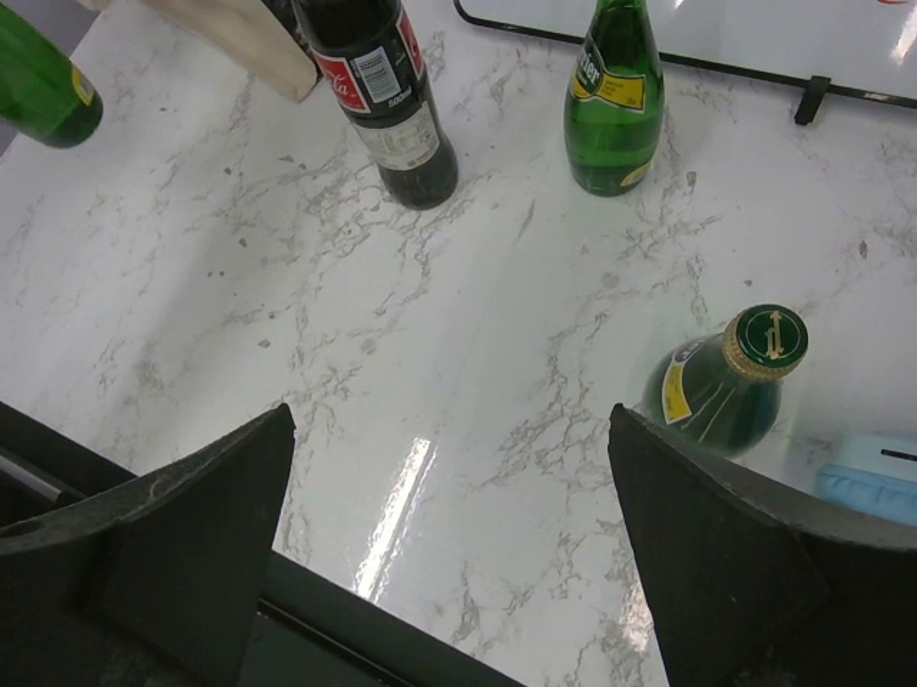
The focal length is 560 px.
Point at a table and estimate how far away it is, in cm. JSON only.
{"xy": [447, 430], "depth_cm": 41.3}
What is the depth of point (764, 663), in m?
0.074
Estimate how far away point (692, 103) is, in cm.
45.6
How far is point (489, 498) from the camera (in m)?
0.392
